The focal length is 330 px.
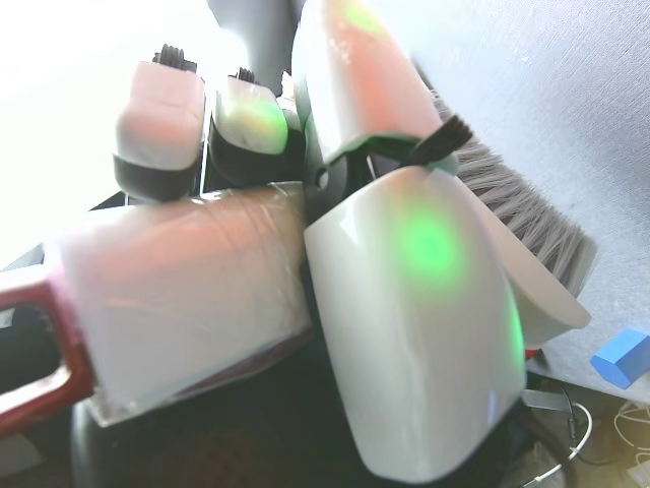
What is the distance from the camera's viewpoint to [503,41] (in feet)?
0.62

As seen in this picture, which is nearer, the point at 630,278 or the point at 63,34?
the point at 630,278

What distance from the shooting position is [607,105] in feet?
0.53

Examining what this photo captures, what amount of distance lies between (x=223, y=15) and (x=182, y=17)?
0.162 feet

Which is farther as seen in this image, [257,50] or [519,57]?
[257,50]

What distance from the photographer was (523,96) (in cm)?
20.1

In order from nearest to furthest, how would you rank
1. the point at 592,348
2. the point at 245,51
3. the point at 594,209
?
the point at 594,209 → the point at 592,348 → the point at 245,51

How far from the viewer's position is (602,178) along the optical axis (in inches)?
7.42

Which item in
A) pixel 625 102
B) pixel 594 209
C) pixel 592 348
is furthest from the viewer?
pixel 592 348

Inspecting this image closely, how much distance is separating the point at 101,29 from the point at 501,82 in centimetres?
40.0

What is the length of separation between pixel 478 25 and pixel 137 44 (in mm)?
366

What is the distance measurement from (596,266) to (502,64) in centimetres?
16.2

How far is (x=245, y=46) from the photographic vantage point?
0.42 metres

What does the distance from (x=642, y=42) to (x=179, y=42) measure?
17.13 inches

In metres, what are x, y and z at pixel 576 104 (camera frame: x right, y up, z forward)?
(0.141, 0.089, 0.174)

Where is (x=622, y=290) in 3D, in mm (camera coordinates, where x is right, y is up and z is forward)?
(216, -21, 226)

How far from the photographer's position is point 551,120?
195 millimetres

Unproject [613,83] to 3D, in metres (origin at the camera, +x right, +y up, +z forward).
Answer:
(0.143, 0.089, 0.151)

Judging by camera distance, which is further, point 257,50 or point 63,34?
point 257,50

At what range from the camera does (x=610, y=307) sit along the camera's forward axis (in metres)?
0.25

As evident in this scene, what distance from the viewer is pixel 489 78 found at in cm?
21.7

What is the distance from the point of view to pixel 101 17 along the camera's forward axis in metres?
0.32

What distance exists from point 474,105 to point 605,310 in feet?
0.65
